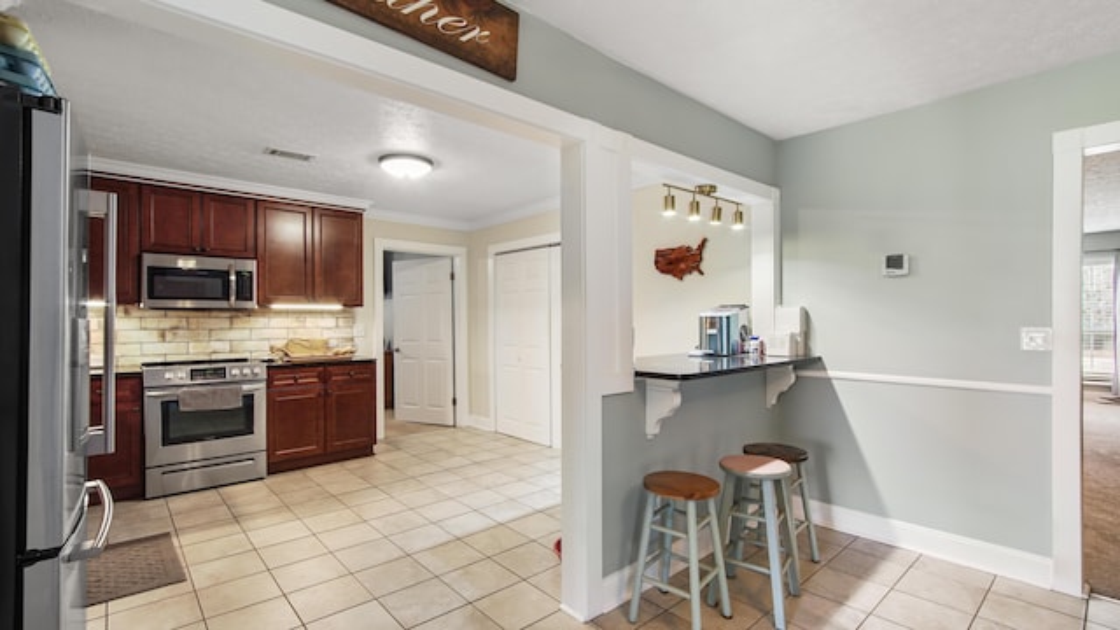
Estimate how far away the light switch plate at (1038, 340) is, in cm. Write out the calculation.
Endpoints: (1019, 339), (1052, 339)
True span ≈ 16.2 cm
Span in pixels = 1052 - 1019 = 33 px
Focal length ≈ 530 px
Depth = focal length × true span / span in pixels = 530 × 16.2 / 33 = 260.2 cm
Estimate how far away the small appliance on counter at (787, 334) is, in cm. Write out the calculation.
Endpoints: (788, 306), (788, 357)
True span ≈ 32.1 cm
Span in pixels = 357 - 306 = 51 px
Depth = focal length × true span / span in pixels = 530 × 32.1 / 51 = 333.6 cm
